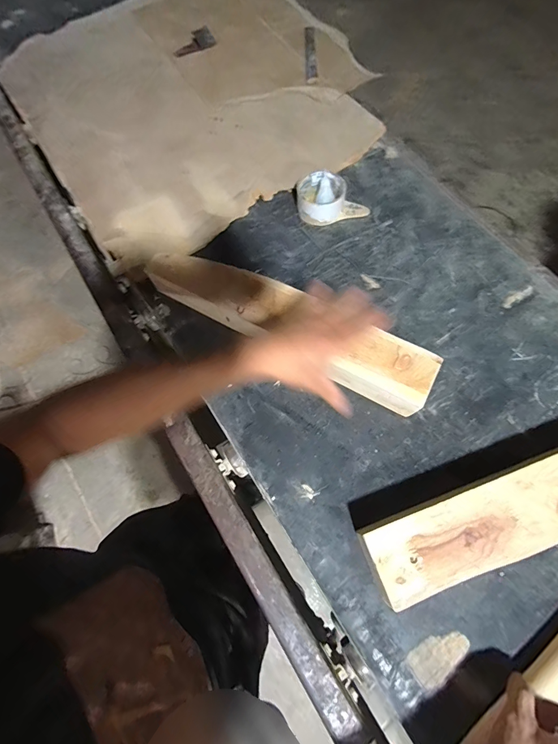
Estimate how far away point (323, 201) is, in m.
0.595
